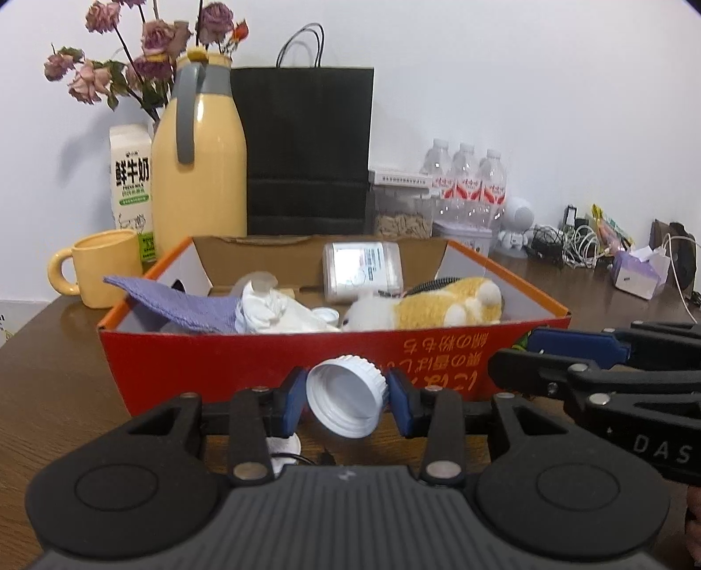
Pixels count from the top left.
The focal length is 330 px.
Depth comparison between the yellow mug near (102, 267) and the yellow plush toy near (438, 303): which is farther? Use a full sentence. Of the yellow mug near (102, 267) and the yellow plush toy near (438, 303), the one farther from the camera is the yellow mug.
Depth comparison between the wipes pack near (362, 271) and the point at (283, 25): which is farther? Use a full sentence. Of the wipes pack near (362, 271) and the point at (283, 25), the one farther from the camera is the point at (283, 25).
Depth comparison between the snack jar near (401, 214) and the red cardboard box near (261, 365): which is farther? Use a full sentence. Of the snack jar near (401, 214) and the red cardboard box near (261, 365), the one farther from the camera is the snack jar.
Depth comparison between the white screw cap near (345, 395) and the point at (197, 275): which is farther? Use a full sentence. Of the white screw cap near (345, 395) and the point at (197, 275), the one farther from the camera is the point at (197, 275).
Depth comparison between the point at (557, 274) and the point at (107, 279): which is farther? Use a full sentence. Of the point at (557, 274) and the point at (107, 279), the one farther from the camera is the point at (557, 274).
